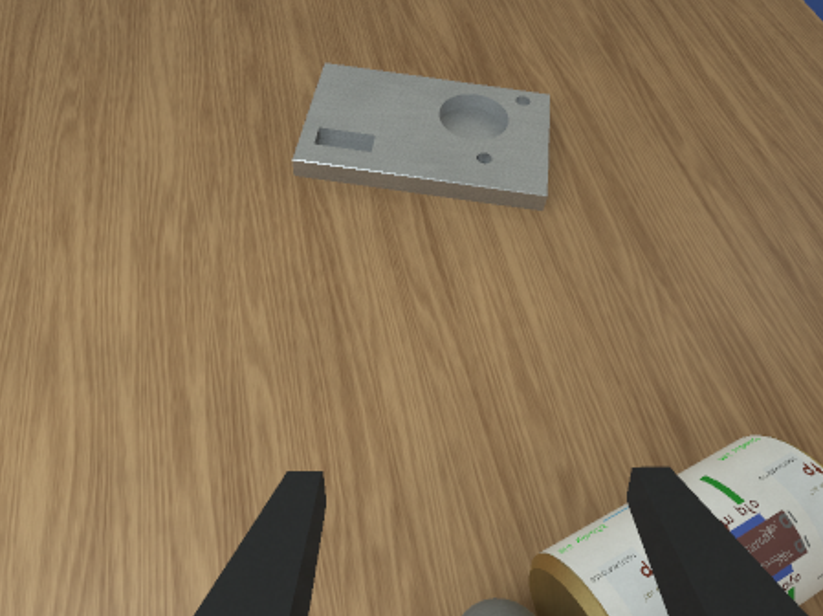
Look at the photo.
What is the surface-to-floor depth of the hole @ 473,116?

1.2 centimetres

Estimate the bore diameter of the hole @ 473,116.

4.8 centimetres

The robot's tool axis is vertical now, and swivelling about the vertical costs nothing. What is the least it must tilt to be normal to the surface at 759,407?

0°

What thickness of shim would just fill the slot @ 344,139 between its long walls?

1.6 centimetres

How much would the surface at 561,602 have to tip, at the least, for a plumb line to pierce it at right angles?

90°

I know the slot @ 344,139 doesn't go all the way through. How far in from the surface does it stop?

0.8 centimetres

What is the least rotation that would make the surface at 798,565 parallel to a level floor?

36°

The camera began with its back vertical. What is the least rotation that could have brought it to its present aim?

55°

